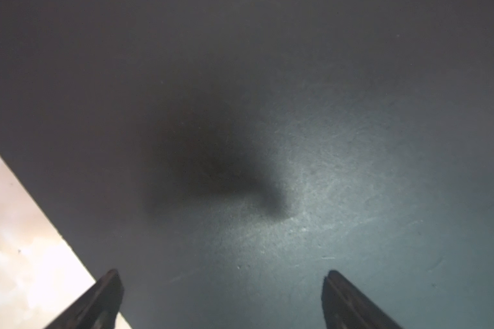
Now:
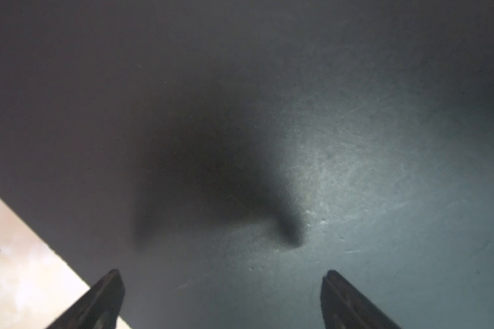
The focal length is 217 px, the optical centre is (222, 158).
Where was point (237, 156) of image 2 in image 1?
[235, 166]
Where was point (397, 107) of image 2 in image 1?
[369, 137]
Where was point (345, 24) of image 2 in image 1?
[330, 67]
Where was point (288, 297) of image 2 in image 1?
[270, 296]
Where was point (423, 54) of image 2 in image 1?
[390, 97]
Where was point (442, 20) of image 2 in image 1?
[406, 72]
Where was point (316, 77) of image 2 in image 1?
[306, 107]
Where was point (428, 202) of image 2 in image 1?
[393, 218]
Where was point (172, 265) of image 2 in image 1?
[169, 259]
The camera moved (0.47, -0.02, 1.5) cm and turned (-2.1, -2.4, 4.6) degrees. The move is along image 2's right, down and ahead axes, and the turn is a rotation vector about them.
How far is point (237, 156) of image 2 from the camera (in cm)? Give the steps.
Same point in image 1: (235, 166)
Lens distortion: small
Corrected for the turn = (235, 166) rotated by (2.1, 2.4, -4.6) degrees = (244, 157)
Shift in x = 244 - 237 = 7 px, too small to triangulate
Estimated depth ≈ 9.2 cm
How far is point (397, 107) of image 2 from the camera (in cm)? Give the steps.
Same point in image 1: (369, 137)
Lens distortion: small
Corrected for the turn = (369, 137) rotated by (2.1, 2.4, -4.6) degrees = (381, 116)
Shift in x = 381 - 397 = -16 px
Pixels from centre = 381 - 222 = 159 px
Depth = (focal length * move right - pixels from centre * move ahead) / shift = (217 * 0.47 - 159 * 1.5) / (-16) = (101.99 - 238.5) / (-16) = -136.51 / (-16) = 8.5 cm
